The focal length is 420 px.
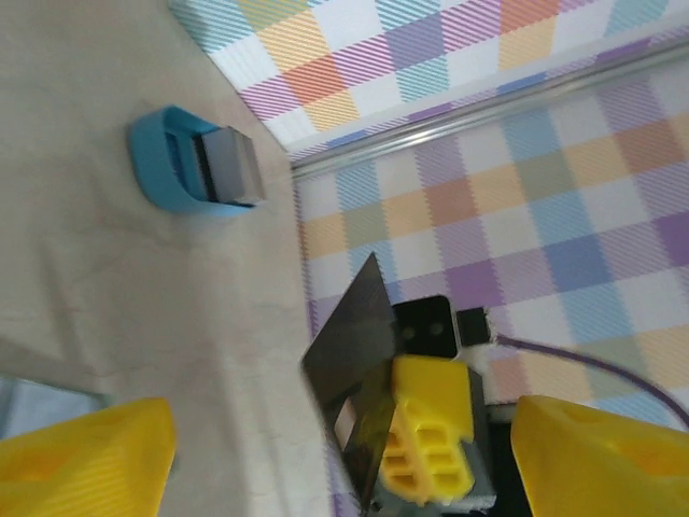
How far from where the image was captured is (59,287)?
298 millimetres

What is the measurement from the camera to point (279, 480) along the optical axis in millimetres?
528

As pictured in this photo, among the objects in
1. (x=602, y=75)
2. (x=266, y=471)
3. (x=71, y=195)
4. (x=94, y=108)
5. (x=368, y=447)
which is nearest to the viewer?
(x=368, y=447)

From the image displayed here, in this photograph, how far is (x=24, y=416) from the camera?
0.24m

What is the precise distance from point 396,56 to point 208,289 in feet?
1.65

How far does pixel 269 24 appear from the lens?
60.8 centimetres

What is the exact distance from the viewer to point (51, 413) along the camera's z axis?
26.2 cm

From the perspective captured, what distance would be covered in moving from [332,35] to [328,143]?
0.28 metres

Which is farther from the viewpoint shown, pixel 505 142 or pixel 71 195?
pixel 505 142

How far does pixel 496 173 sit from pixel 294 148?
416 millimetres

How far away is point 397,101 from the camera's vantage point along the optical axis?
2.666 feet

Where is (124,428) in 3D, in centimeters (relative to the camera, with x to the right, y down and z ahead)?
(-3.8, 3.0, 7.5)

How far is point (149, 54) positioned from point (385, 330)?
469 mm

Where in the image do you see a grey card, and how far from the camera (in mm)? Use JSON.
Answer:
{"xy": [231, 167], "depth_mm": 503}

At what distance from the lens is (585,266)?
0.73 m

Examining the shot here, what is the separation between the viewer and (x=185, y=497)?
14.43 inches

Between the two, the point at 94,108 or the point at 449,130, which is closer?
the point at 94,108

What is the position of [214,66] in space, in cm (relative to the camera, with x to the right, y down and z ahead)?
(-19.1, -29.9, 64.8)
